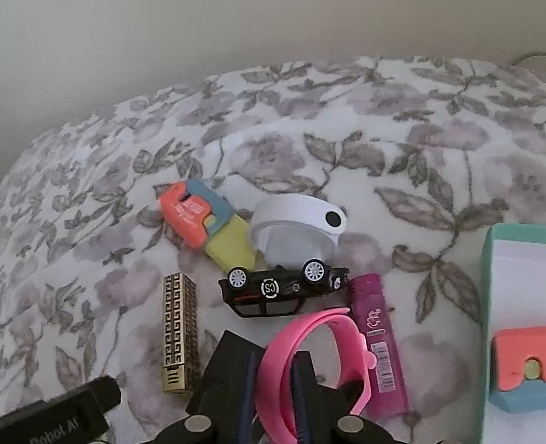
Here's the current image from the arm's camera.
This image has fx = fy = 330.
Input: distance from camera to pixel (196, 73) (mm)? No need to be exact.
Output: Roughly 473 millimetres from the viewpoint.
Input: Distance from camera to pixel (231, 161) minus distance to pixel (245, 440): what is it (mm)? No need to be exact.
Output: By about 226 millimetres.
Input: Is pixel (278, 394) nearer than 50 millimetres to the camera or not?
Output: No
